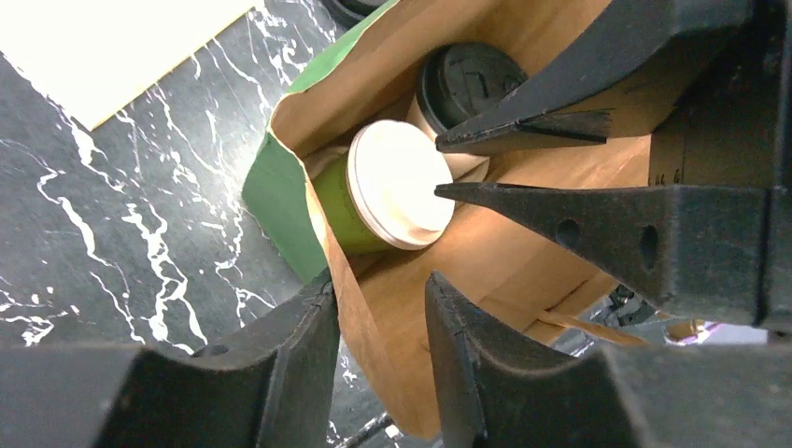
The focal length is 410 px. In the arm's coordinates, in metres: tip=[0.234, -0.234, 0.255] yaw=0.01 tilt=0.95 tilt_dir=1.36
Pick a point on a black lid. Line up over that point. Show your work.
Black lid: pixel (471, 74)
Where the gripper would land: (309, 255)
Error right in the image ~ 0.089 m
Error up in the image ~ 0.125 m
Image right, in the arm's axes = (cos(yaw), sin(yaw)) = (cos(0.01), sin(0.01)) = (1.000, 0.010)
Image up, in the arm's axes = (-sin(yaw), cos(yaw)) = (-0.010, 1.000)
Move = error right * image right + error up * image up = 0.089 * (1.000, 0.010) + 0.125 * (-0.010, 1.000) = (0.088, 0.126) m
Goal = tip + move = (0.234, -0.234) + (0.088, 0.126) = (0.322, -0.108) m
Length of the move = sqrt(0.088**2 + 0.126**2) = 0.154 m
Lined up already (within 0.02 m)? 0.154 >= 0.02, so no
